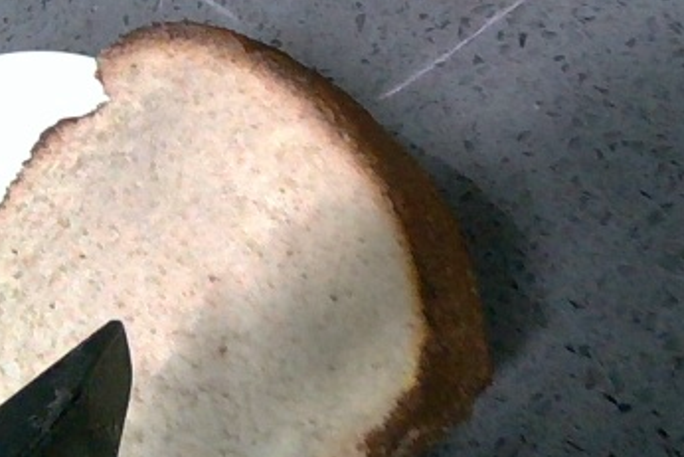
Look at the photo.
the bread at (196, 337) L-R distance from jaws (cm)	left by 3.5
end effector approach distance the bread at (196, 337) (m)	0.016
